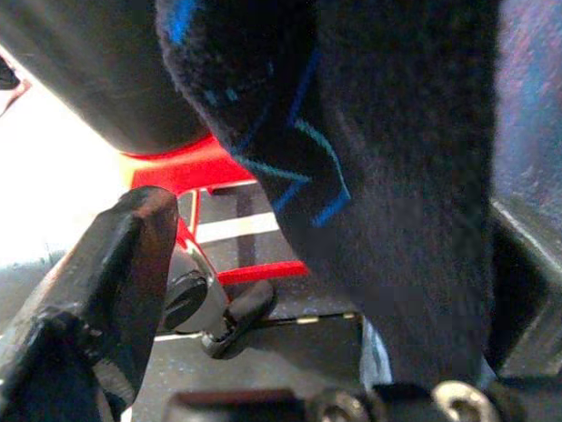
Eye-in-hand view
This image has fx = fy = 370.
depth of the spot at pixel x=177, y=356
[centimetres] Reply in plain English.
About 77.7 cm from the camera.
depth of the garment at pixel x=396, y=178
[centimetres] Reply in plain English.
About 5.9 cm from the camera.
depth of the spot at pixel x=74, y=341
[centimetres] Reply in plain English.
About 5.6 cm from the camera.
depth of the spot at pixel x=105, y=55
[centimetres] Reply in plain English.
About 30.5 cm from the camera.
